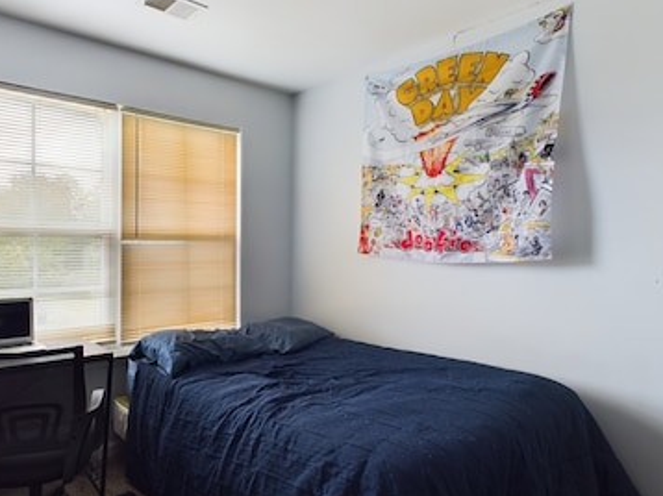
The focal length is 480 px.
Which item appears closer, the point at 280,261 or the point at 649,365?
the point at 649,365

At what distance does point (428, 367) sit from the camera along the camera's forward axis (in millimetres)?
2733

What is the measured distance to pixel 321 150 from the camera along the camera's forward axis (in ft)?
12.2

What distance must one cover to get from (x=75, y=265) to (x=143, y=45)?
1455mm

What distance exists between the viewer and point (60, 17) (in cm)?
237

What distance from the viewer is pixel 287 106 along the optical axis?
389 centimetres

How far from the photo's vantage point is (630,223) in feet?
8.06

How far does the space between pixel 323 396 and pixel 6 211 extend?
1.96m

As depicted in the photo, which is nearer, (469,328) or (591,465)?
(591,465)

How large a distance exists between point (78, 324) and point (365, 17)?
2.48 m

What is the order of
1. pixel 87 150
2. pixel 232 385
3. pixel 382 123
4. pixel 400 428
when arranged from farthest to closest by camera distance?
pixel 382 123
pixel 87 150
pixel 232 385
pixel 400 428

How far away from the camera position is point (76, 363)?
1.88 m

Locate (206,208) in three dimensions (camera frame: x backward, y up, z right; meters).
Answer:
(-3.41, 0.30, -0.95)

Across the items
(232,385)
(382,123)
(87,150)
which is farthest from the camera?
(382,123)

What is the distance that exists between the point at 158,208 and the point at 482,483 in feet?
7.81

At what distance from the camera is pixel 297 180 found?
12.9 ft

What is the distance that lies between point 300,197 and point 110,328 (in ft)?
5.86

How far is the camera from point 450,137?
289 centimetres

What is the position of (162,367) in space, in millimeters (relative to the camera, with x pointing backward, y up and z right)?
(-2473, -626, -919)

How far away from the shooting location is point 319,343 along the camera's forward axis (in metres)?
3.26

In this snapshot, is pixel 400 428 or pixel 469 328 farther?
pixel 469 328

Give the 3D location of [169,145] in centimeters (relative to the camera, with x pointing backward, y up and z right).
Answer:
(-312, 72, -114)

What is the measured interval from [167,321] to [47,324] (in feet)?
2.62
